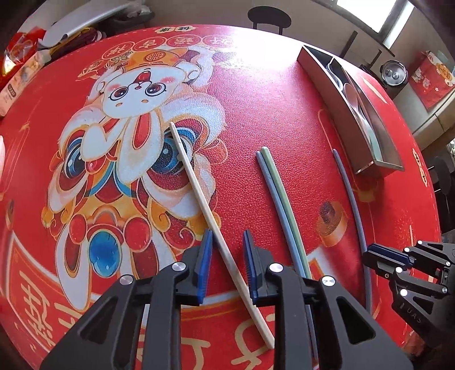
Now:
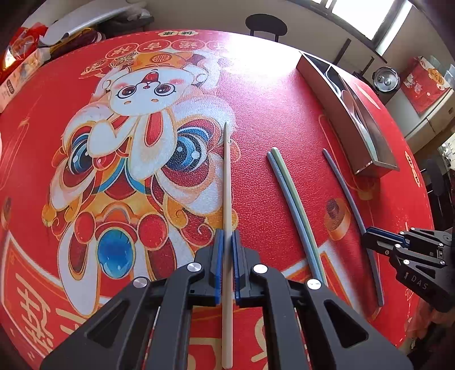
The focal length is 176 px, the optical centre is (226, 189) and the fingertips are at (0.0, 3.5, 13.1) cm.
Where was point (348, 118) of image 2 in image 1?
[349, 114]
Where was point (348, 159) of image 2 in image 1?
[348, 157]
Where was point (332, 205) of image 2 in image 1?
[327, 208]
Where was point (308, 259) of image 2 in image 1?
[295, 266]
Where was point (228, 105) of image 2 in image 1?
[218, 102]
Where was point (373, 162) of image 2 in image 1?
[374, 162]
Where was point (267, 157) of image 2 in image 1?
[256, 158]
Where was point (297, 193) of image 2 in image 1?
[287, 196]
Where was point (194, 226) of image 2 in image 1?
[176, 230]
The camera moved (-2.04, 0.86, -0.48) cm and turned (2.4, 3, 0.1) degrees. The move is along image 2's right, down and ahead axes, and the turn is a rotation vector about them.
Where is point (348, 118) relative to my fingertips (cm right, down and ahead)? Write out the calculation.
Match in image 1: (349, 114)
Lens distortion: too large to triangulate
Depth by eye ≈ 18.2 cm
Right of the camera ≈ 16.6 cm
Down from the camera ≈ -9.6 cm
Offset = (right, down, depth) - fingertips = (16.6, -9.6, 18.2) - (0.0, 3.5, 13.1) = (16.6, -13.1, 5.1) cm
If I closed now, would that point be between the fingertips? no
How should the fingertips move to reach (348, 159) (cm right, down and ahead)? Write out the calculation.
Match in image 1: (348, 157)
Lens distortion: too large to triangulate
Depth by eye ≈ 19.6 cm
Right of the camera ≈ 16.8 cm
Down from the camera ≈ -4.2 cm
Offset = (right, down, depth) - fingertips = (16.8, -4.2, 19.6) - (0.0, 3.5, 13.1) = (16.8, -7.7, 6.5) cm
If I closed now, would that point be between the fingertips? no
